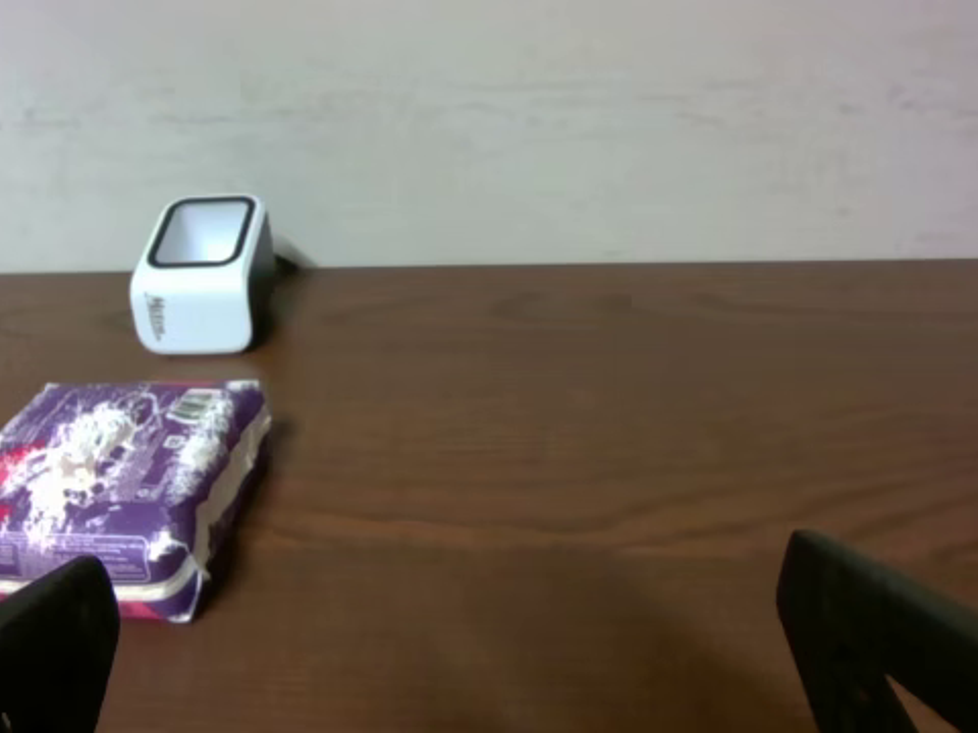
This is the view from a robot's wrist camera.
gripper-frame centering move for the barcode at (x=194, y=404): 122 millimeters left; 88 millimeters down
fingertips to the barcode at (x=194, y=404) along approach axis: 226 millimeters
